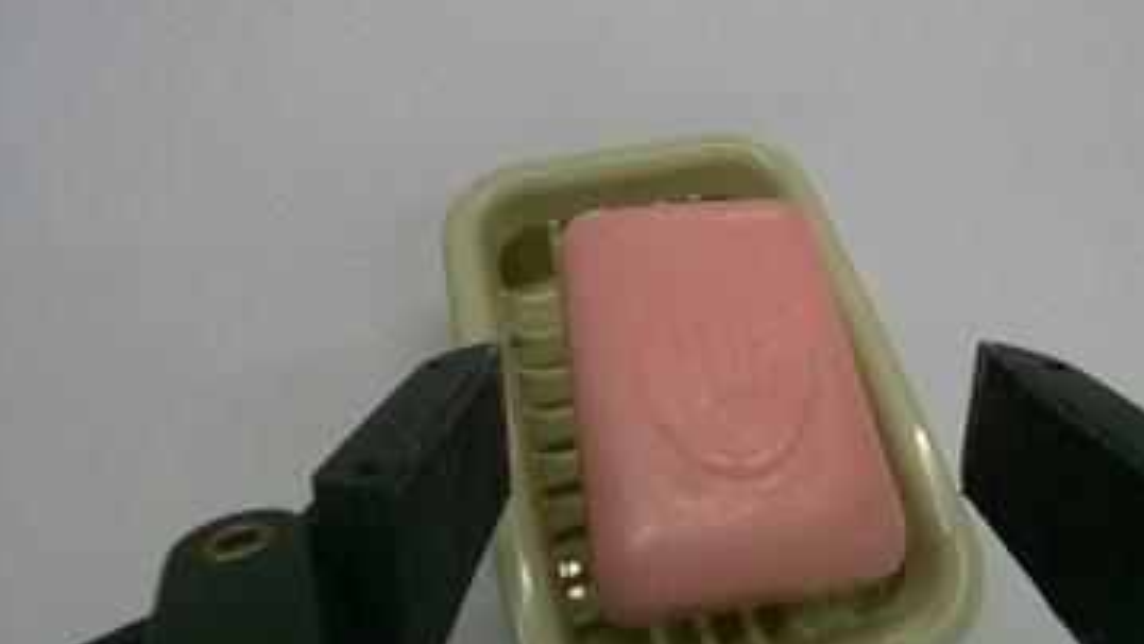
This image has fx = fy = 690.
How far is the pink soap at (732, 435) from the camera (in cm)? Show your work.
True size ≈ 7.6 cm
Endpoints: (699, 203), (757, 604)
Apparent size = sqrt((757 - 699)^2 + (604 - 203)^2) = 405 px
Depth = focal length * true size / apparent size = 690 * 7.6 / 405 = 12.9 cm
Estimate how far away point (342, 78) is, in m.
0.209
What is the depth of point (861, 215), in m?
0.199
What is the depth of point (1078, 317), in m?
0.188
